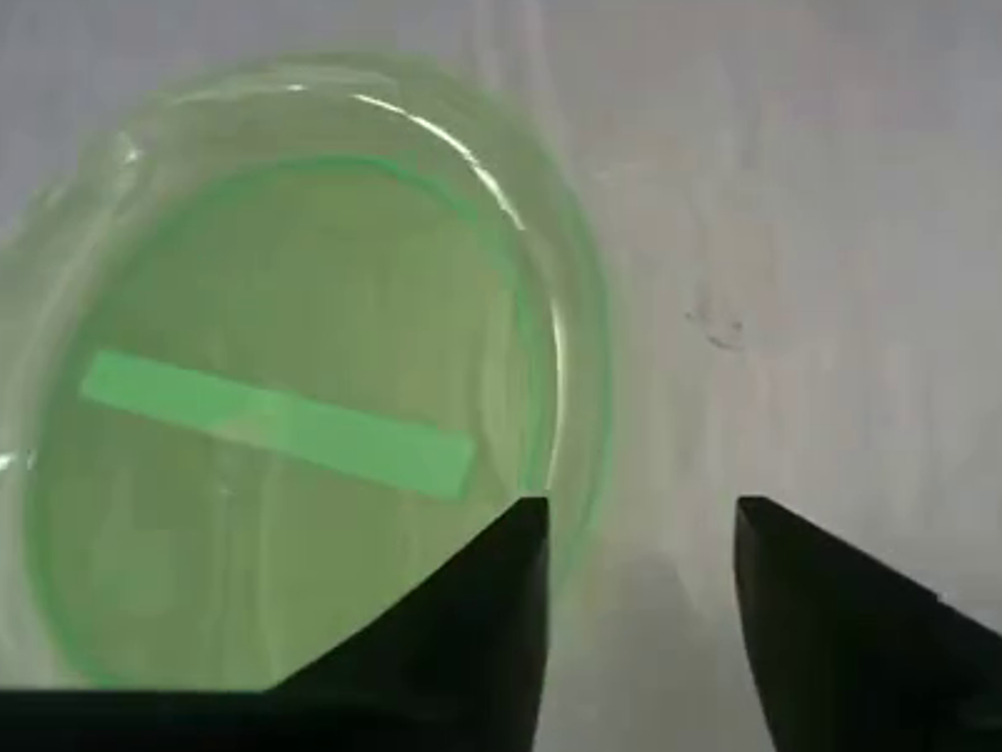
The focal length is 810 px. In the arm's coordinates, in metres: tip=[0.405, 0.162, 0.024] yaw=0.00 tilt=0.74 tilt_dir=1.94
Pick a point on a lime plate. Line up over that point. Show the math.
Lime plate: at (298, 380)
Where the gripper would land: (674, 553)
Gap right in the picture ≈ -0.073 m
Gap up in the picture ≈ 0.037 m
Picture right, in the arm's axes = (cos(yaw), sin(yaw)) = (cos(0.00), sin(0.00)) = (1.000, 0.000)
Picture up, in the arm's axes = (-sin(yaw), cos(yaw)) = (0.000, 1.000)
Move = gap right · picture right + gap up · picture up = -0.073 · (1.000, 0.000) + 0.037 · (0.000, 1.000) = (-0.073, 0.037) m
Goal = tip + move = (0.405, 0.162) + (-0.073, 0.037) = (0.332, 0.199) m
Distance to move = √((-0.073)² + 0.037²) = 0.082 m
Lined up to begin with (within 0.02 m)? 0.082 ≥ 0.02, so no
